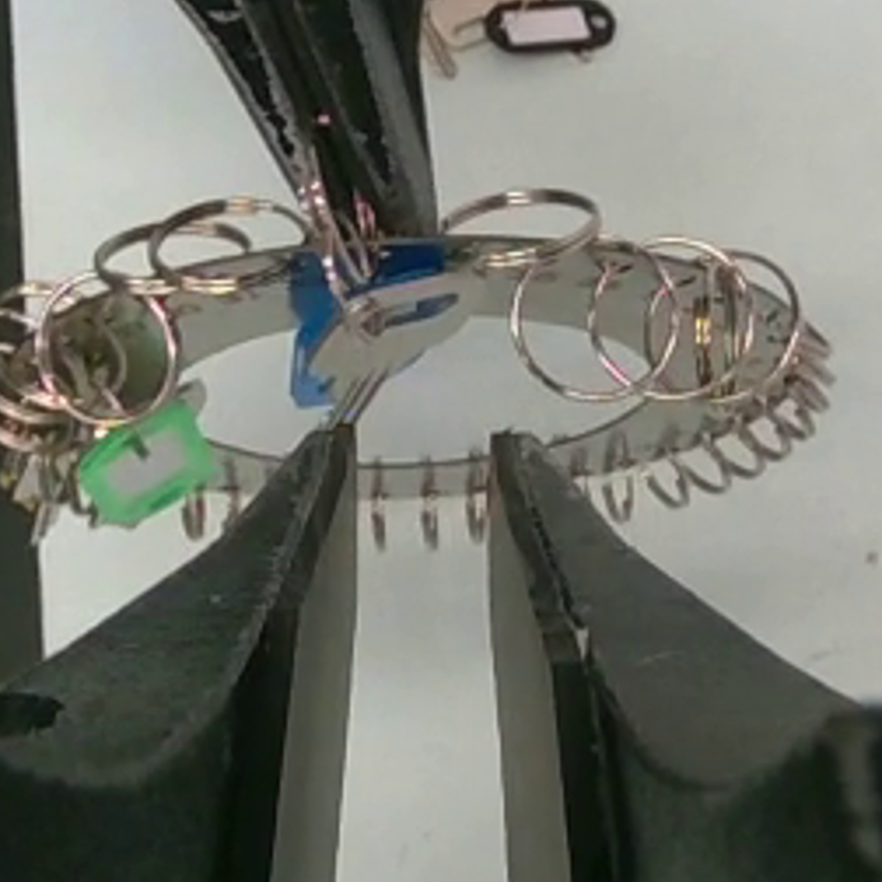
| the green-tagged key @ (148, 463) breadth | 2.1 centimetres |
